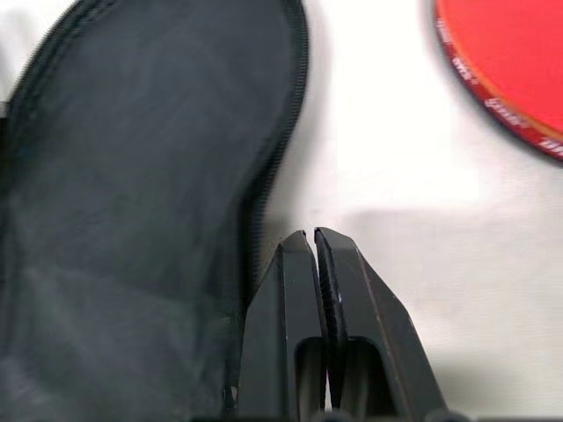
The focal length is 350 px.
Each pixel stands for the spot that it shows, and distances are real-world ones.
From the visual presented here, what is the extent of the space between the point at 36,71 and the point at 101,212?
0.108 meters

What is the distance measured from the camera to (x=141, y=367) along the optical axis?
0.419 ft

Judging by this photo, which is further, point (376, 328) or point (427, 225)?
point (427, 225)

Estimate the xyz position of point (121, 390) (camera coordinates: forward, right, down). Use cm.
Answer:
(12.6, -5.7, 6.6)

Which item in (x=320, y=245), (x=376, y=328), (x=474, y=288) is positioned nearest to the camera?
(x=376, y=328)

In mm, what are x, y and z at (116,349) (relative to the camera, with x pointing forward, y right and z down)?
(133, -62, 54)

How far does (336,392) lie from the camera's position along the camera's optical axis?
0.066 meters

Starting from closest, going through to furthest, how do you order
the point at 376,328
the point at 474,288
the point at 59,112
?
the point at 376,328 < the point at 474,288 < the point at 59,112

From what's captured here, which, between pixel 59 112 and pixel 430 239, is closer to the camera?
pixel 430 239

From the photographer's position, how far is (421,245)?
0.127 m

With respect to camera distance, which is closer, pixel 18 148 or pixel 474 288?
pixel 474 288

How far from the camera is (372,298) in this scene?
6.7 cm

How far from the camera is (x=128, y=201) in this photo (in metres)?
0.155

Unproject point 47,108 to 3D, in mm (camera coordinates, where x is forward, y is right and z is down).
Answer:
(193, -128, -57)

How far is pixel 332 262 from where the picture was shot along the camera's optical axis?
0.246 ft

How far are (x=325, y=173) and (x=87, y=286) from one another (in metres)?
0.111

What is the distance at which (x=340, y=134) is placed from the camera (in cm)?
14.9

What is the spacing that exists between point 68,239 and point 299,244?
0.416 ft

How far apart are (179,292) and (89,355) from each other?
44mm

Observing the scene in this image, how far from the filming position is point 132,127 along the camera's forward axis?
178 mm

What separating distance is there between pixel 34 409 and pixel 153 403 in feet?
0.176

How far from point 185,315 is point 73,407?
0.055m

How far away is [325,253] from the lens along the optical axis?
7.9cm
